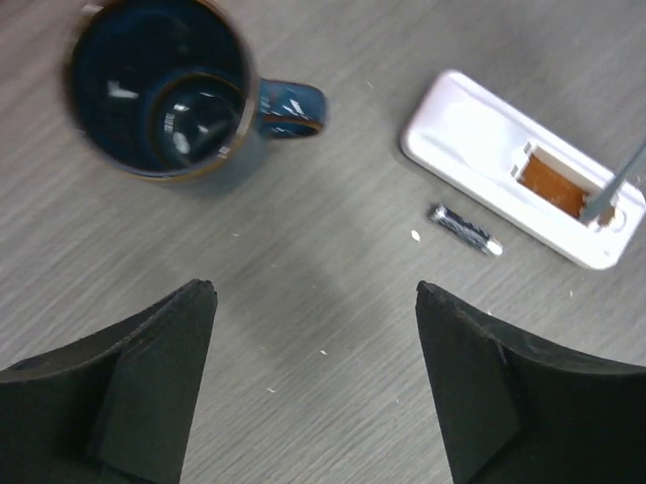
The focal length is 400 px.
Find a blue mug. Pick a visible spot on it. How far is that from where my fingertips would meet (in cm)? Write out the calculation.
Where the fingertips would meet: at (314, 292), depth ≈ 14.9 cm
Blue mug: at (167, 95), depth ≈ 17.6 cm
Ahead = object depth - fingertip depth = 17.6 - 14.9 = 2.7 cm
Right of the fingertips ≈ -6.7 cm
Down from the fingertips ≈ -8.5 cm
Distance = sqrt(ahead^2 + right^2 + down^2) = sqrt(2.7^2 + (-6.7)^2 + (-8.5)^2) = 11.2 cm
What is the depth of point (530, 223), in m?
0.207
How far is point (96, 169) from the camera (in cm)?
19.9
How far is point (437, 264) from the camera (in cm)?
21.5
